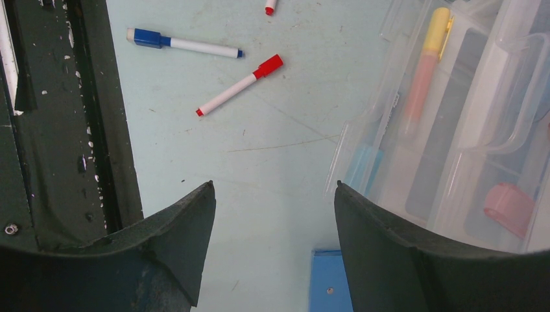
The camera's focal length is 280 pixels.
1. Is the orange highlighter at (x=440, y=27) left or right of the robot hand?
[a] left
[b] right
b
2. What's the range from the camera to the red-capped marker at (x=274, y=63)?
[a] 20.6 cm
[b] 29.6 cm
b
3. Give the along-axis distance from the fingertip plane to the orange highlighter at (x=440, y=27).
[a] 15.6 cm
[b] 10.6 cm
a
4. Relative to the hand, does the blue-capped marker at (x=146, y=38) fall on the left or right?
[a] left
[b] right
a
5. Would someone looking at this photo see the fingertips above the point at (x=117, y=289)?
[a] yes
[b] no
a
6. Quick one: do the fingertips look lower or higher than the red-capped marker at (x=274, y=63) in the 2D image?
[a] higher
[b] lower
b
